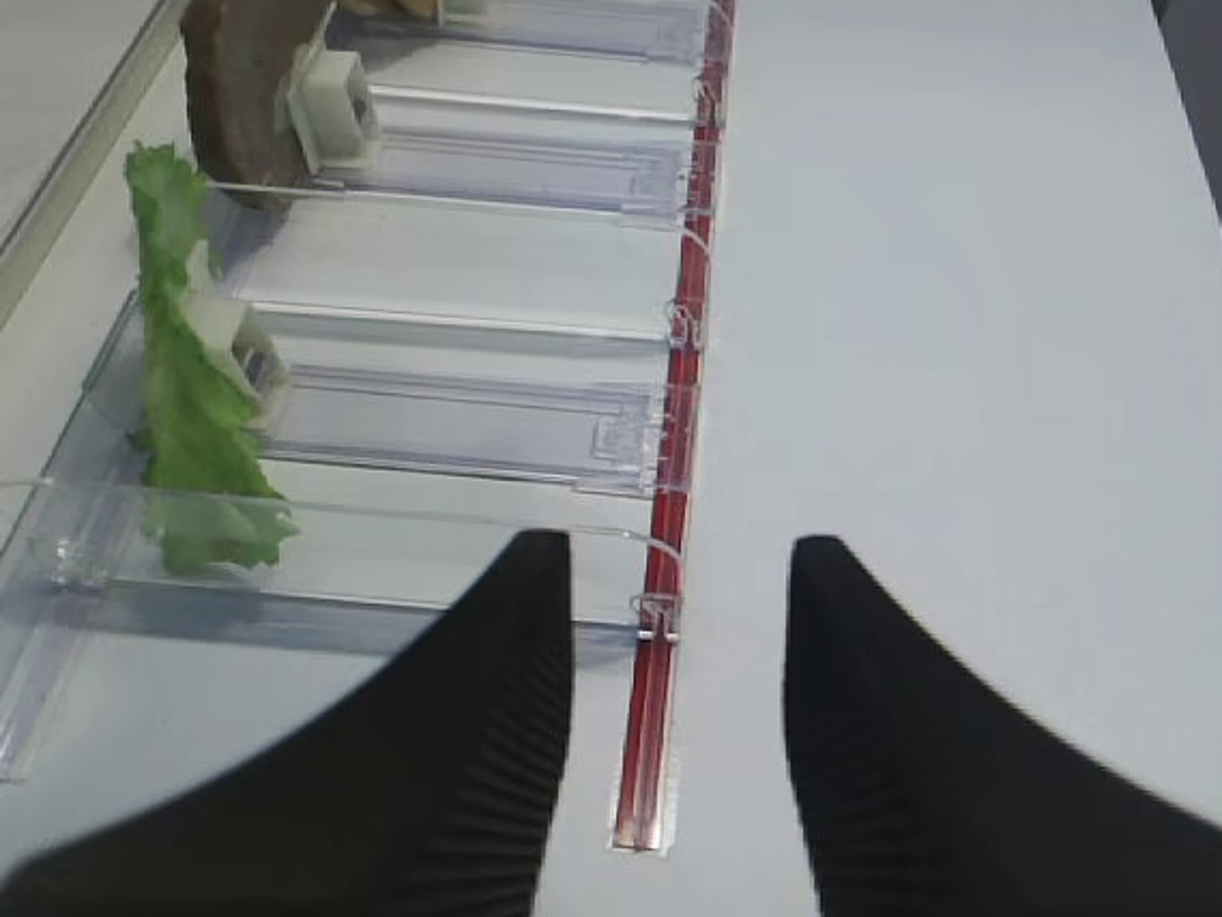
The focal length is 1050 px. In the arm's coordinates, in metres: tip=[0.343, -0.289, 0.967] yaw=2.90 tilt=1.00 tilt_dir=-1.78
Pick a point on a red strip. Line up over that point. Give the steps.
Red strip: pixel (651, 699)
Where the gripper would land: (711, 873)
Gap right in the picture: about -0.016 m
Gap up in the picture: about 0.043 m
Picture right, in the arm's axes = (cos(yaw), sin(yaw)) = (cos(2.90), sin(2.90)) = (-0.971, 0.239)
Picture up, in the arm's axes = (-sin(yaw), cos(yaw)) = (-0.239, -0.971)
Move = gap right * picture right + gap up * picture up = -0.016 * (-0.971, 0.239) + 0.043 * (-0.239, -0.971) = (0.005, -0.046) m
Goal = tip + move = (0.343, -0.289) + (0.005, -0.046) = (0.348, -0.335) m
Length of the move = sqrt(0.005^2 + (-0.046)^2) = 0.046 m
Lined up before moving (within 0.02 m)? 0.046 >= 0.02, so no
